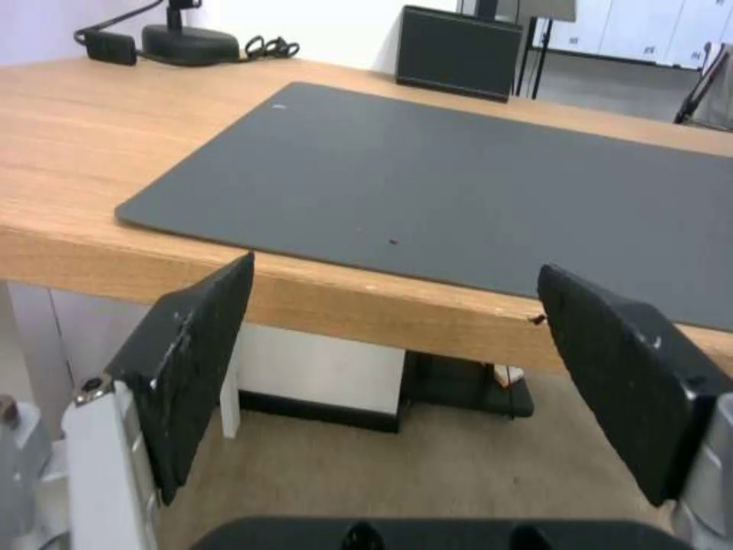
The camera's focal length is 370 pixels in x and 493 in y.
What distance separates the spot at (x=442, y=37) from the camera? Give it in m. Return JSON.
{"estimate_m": 0.629}
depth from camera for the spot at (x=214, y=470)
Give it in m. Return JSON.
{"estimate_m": 1.001}
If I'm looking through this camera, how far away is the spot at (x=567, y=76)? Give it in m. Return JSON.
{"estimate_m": 2.760}
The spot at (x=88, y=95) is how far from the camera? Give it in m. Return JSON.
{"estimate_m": 0.360}
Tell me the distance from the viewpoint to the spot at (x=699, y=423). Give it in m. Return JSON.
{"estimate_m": 0.073}
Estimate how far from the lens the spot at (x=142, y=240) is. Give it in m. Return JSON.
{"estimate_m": 0.191}
